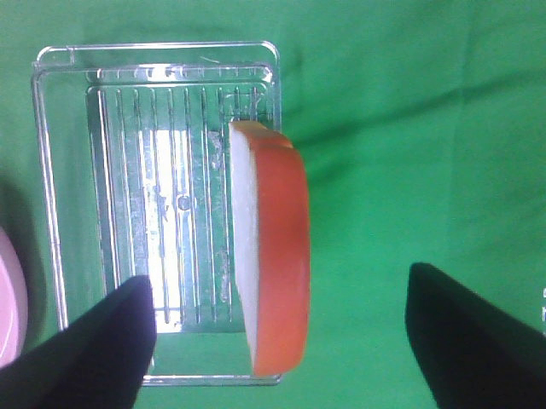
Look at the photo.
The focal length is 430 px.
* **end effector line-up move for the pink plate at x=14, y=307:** 6 inches to the left / 4 inches down
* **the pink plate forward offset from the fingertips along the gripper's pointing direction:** 5 inches
